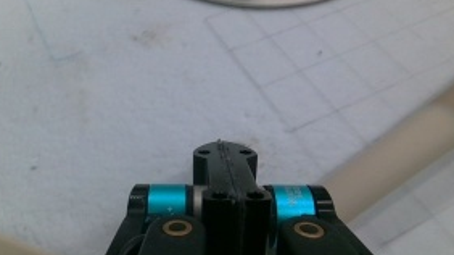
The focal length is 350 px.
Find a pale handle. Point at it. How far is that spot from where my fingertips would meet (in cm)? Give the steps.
Where the fingertips would meet: at (220, 176), depth ≈ 11.2 cm
Pale handle: at (427, 139), depth ≈ 12.3 cm
Forward = object depth − fingertip depth = 12.3 − 11.2 = 1.1 cm
Right of the fingertips ≈ 7.5 cm
Down from the fingertips ≈ -1.2 cm
Total distance = √(forward² + right² + down²) = √(1.1² + 7.5² + (-1.2)²) = 7.7 cm
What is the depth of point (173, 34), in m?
0.157
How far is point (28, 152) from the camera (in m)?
0.125
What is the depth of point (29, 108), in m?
0.136
